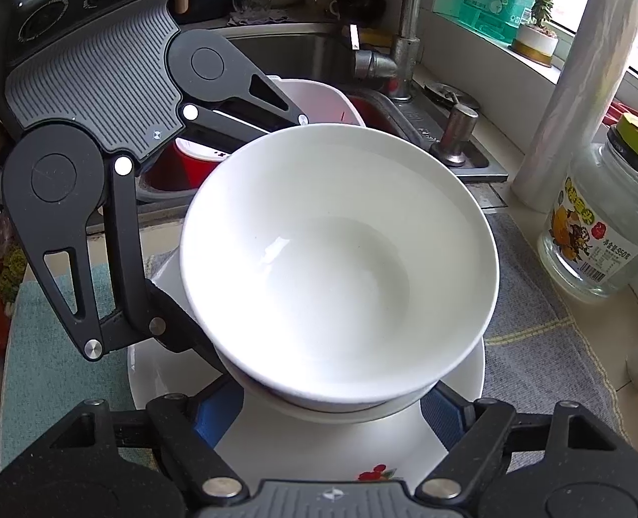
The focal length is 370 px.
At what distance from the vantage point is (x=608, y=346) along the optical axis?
0.234 metres

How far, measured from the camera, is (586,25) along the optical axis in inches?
8.23

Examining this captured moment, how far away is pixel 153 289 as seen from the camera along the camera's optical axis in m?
0.133

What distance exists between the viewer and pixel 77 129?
0.111 metres

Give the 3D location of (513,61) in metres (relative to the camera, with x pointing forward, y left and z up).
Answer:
(0.395, -0.253, 0.271)

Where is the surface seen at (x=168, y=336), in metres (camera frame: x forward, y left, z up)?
(0.139, 0.061, -0.030)

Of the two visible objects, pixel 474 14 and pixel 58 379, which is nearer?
pixel 58 379

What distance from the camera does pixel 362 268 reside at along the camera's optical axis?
0.152m

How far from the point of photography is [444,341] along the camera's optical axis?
0.112 m

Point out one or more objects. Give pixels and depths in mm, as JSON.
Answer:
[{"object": "bowls", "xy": [340, 271], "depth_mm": 152}, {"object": "tap", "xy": [410, 26], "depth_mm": 407}, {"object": "sink", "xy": [306, 56], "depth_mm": 752}, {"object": "plate", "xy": [325, 450], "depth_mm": 171}]

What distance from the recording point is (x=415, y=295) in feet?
0.458

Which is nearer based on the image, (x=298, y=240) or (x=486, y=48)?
(x=298, y=240)

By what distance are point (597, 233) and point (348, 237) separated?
207 mm

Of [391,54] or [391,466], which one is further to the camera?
[391,54]

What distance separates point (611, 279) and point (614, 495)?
10.88 inches

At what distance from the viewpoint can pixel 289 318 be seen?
14.2 cm

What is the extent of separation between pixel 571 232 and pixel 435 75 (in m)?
0.428

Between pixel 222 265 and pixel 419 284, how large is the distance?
7.4 cm
